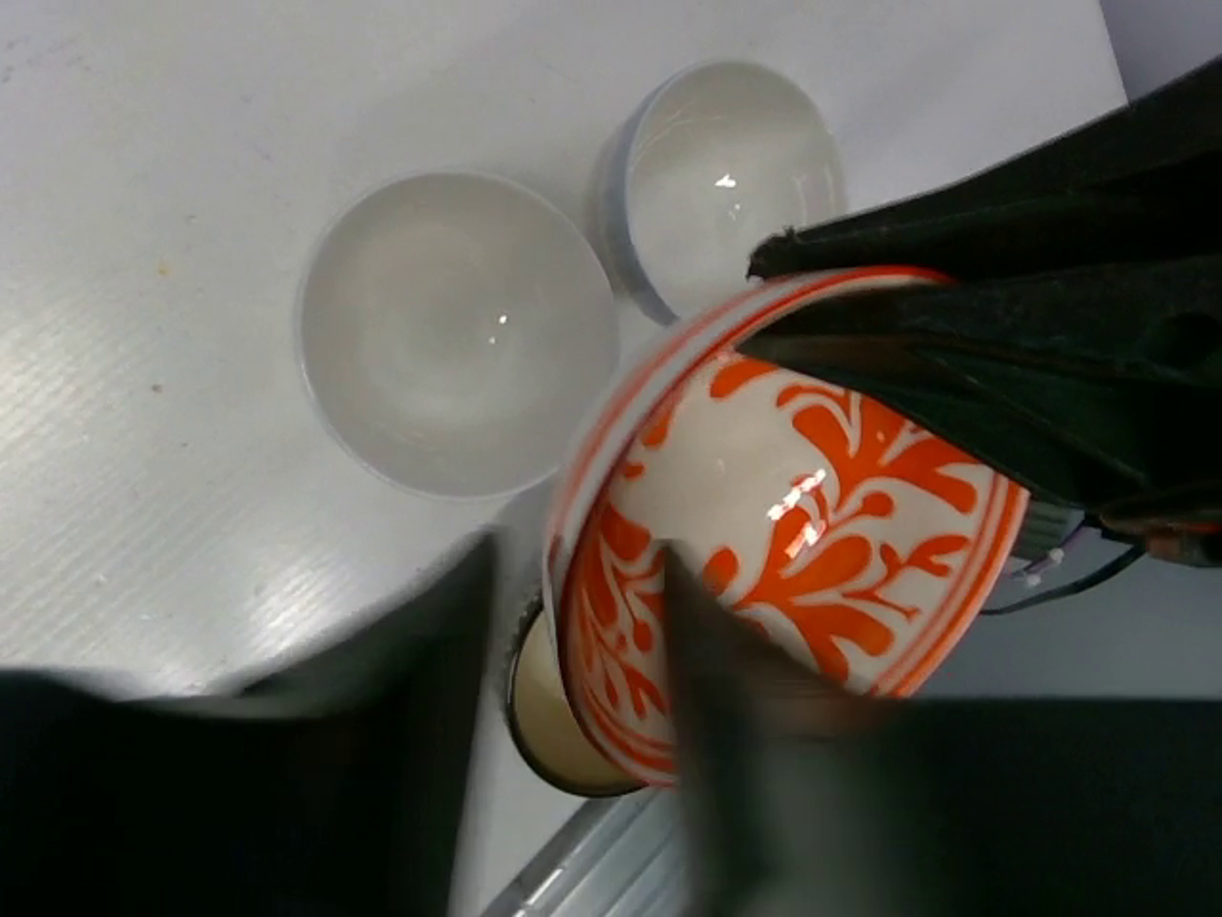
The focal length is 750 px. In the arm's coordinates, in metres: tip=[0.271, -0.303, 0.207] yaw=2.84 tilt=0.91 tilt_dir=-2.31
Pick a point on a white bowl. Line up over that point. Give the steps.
White bowl: pixel (461, 333)
Where the gripper would land: (415, 485)
Offset right in the picture ≈ 0.034 m
Offset up in the picture ≈ 0.059 m
Picture right, in the arm's axes = (cos(yaw), sin(yaw)) = (cos(2.84), sin(2.84)) = (-0.955, 0.297)
Picture up, in the arm's axes = (-sin(yaw), cos(yaw)) = (-0.297, -0.955)
Move = offset right * picture right + offset up * picture up = 0.034 * (-0.955, 0.297) + 0.059 * (-0.297, -0.955) = (-0.050, -0.046) m
New position = tip + move = (0.271, -0.303) + (-0.050, -0.046) = (0.221, -0.349) m
Length of the move = sqrt((-0.050)^2 + (-0.046)^2) = 0.068 m
Lined up already (within 0.02 m)? 0.068 >= 0.02, so no
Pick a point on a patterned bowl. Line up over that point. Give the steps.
Patterned bowl: pixel (842, 526)
Where the gripper would land: (415, 485)
Offset right in the picture ≈ 0.076 m
Offset up in the picture ≈ -0.002 m
Picture right, in the arm's axes = (cos(yaw), sin(yaw)) = (cos(2.84), sin(2.84)) = (-0.955, 0.297)
Picture up, in the arm's axes = (-sin(yaw), cos(yaw)) = (-0.297, -0.955)
Move = offset right * picture right + offset up * picture up = 0.076 * (-0.955, 0.297) + (-0.002) * (-0.297, -0.955) = (-0.072, 0.024) m
New position = tip + move = (0.271, -0.303) + (-0.072, 0.024) = (0.199, -0.279) m
Length of the move = sqrt((-0.072)^2 + 0.024^2) = 0.076 m
Lined up already (within 0.02 m)? 0.076 >= 0.02, so no
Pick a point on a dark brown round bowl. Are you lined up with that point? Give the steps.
Dark brown round bowl: pixel (548, 740)
Where the gripper would land: (415, 485)
Offset right in the picture ≈ 0.062 m
Offset up in the picture ≈ -0.117 m
Picture right, in the arm's axes = (cos(yaw), sin(yaw)) = (cos(2.84), sin(2.84)) = (-0.955, 0.297)
Picture up, in the arm's axes = (-sin(yaw), cos(yaw)) = (-0.297, -0.955)
Move = offset right * picture right + offset up * picture up = 0.062 * (-0.955, 0.297) + (-0.117) * (-0.297, -0.955) = (-0.024, 0.130) m
New position = tip + move = (0.271, -0.303) + (-0.024, 0.130) = (0.247, -0.173) m
Length of the move = sqrt((-0.024)^2 + 0.130^2) = 0.132 m
Lined up (within 0.02 m)? 0.132 >= 0.02, so no
